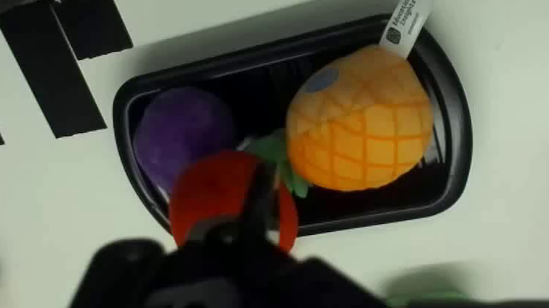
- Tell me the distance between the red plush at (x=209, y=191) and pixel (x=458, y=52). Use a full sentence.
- distance from the red plush at (x=209, y=191) to pixel (x=458, y=52) is roughly 7.5 inches
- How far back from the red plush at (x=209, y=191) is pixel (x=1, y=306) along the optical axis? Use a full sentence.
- The depth of pixel (x=1, y=306) exceeds that of the red plush at (x=209, y=191) by 10.2 inches.
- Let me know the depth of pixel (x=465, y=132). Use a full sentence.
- The z-distance from the camera to pixel (x=465, y=132) is 14.0 inches.
